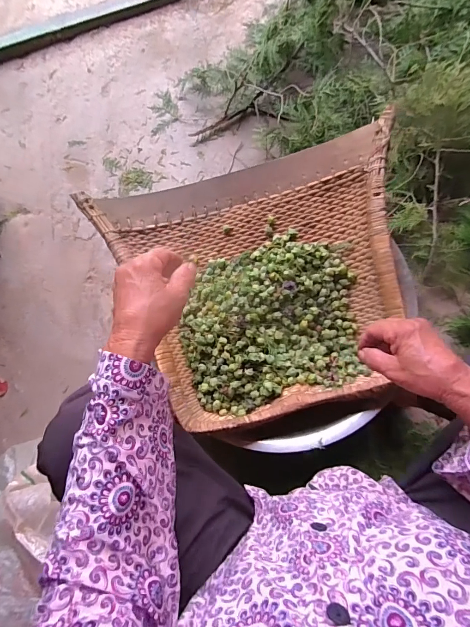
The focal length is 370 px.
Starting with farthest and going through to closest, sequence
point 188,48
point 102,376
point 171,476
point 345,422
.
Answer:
1. point 188,48
2. point 345,422
3. point 171,476
4. point 102,376

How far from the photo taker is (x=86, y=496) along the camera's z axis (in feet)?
0.957

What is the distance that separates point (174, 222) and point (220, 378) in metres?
0.288

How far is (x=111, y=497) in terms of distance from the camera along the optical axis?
0.964ft

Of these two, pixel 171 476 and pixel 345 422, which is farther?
pixel 345 422

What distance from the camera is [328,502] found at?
373mm

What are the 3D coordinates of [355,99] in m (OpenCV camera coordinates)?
(0.271, -0.479, 0.826)

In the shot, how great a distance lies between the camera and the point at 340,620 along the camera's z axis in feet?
0.771

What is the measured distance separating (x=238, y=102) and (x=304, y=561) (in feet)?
2.923

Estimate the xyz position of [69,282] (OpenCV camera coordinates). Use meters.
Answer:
(-0.379, -0.070, 0.840)

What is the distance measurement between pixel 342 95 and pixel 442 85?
21.2 centimetres

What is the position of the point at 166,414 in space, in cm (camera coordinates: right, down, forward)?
(-6.9, 10.2, 37.3)

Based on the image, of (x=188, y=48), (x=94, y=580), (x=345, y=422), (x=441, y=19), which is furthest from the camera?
(x=188, y=48)

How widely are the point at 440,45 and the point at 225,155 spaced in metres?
0.518

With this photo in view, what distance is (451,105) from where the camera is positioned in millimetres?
681

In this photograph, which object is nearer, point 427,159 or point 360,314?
point 360,314

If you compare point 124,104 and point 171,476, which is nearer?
point 171,476

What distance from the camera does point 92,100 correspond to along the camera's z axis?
0.907m

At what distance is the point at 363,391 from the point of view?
1.805 feet

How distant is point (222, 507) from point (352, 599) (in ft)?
0.579

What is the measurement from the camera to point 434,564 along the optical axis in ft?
0.839

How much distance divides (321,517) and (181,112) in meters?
0.889

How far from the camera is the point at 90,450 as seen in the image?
1.013ft
